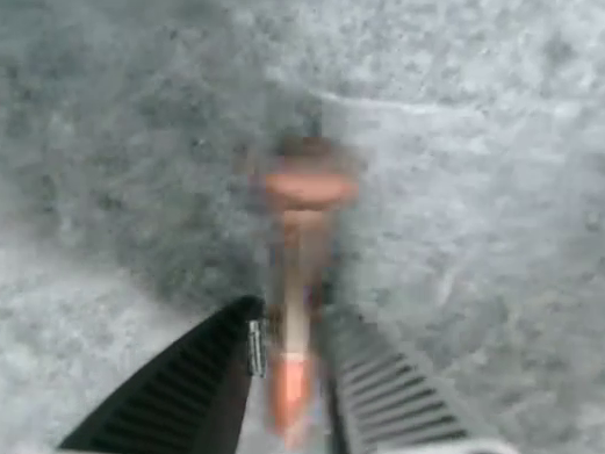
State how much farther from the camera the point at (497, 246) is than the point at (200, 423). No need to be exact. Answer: Depth difference is 3 cm.
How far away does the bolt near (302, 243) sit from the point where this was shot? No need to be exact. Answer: 11 cm.
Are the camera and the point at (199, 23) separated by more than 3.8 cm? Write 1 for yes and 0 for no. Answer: 1
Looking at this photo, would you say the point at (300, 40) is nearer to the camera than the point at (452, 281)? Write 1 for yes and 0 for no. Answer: 1
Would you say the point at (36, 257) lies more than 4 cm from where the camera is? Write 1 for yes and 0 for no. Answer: 1
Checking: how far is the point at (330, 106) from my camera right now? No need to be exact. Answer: Roughly 10 cm from the viewpoint.
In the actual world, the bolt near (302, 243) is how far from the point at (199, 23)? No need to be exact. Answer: That's roughly 5 cm.
